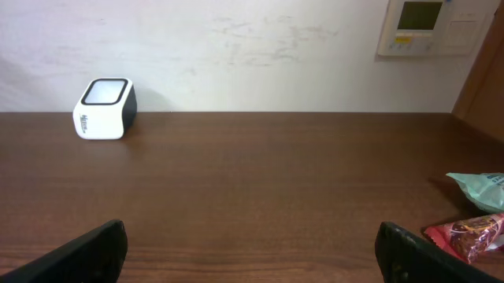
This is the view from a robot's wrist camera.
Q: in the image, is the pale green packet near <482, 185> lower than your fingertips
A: no
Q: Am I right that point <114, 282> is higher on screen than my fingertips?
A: no
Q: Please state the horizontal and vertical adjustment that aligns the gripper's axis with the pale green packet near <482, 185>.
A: right: 30.0 cm; down: 11.8 cm
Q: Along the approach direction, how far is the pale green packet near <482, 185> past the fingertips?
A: 20.4 cm
